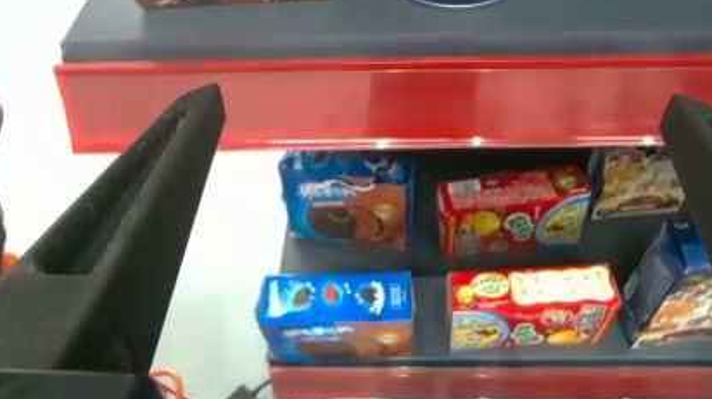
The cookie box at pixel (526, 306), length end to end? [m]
The object referred to as the cookie box at pixel (526, 306) is roughly 0.145 meters long.

